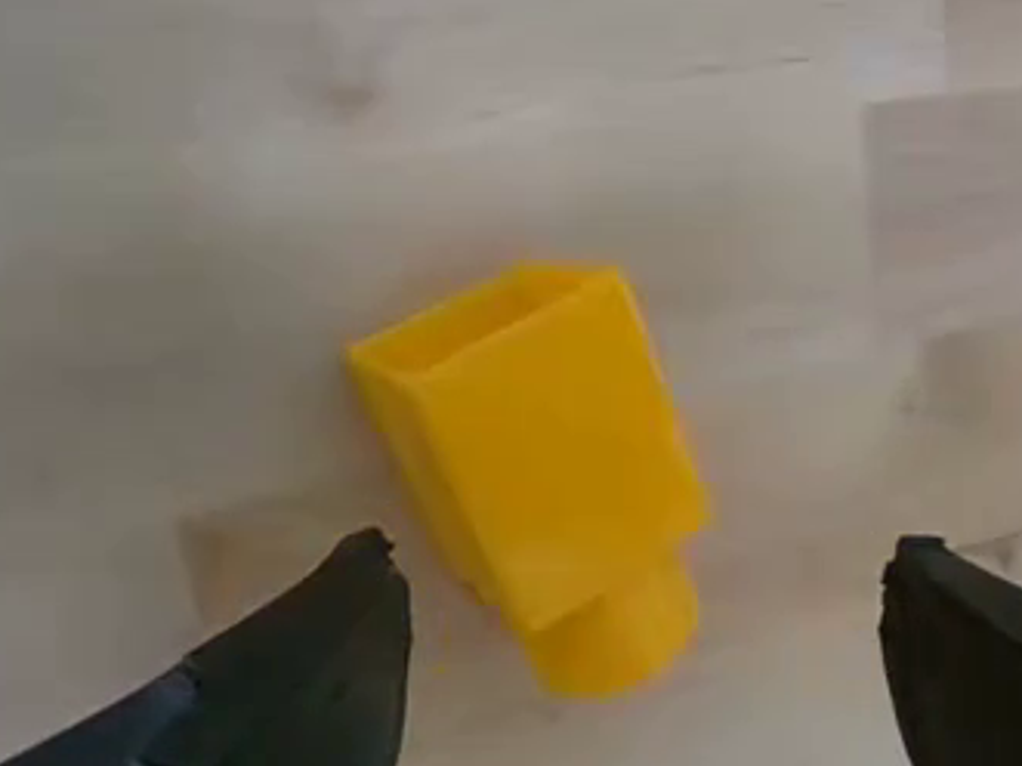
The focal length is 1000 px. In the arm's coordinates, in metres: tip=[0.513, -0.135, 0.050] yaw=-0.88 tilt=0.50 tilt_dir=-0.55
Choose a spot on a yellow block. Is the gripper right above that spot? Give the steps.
Yellow block: at (511, 384)
Going straight down, the gripper lands at: (577, 535)
Error right in the image ≈ -0.008 m
Error up in the image ≈ 0.020 m
Image right, in the arm's axes = (cos(yaw), sin(yaw)) = (cos(-0.88), sin(-0.88)) = (0.637, -0.771)
Image up, in the arm's axes = (-sin(yaw), cos(yaw)) = (0.771, 0.637)
Move = error right × image right + error up × image up = -0.008 × (0.637, -0.771) + 0.020 × (0.771, 0.637) = (0.010, 0.019) m
New position = tip + move = (0.513, -0.135) + (0.010, 0.019) = (0.523, -0.116) m
Distance to move = √(0.010² + 0.019²) = 0.021 m
Lined up (within 0.02 m)? 0.021 ≥ 0.02, so no
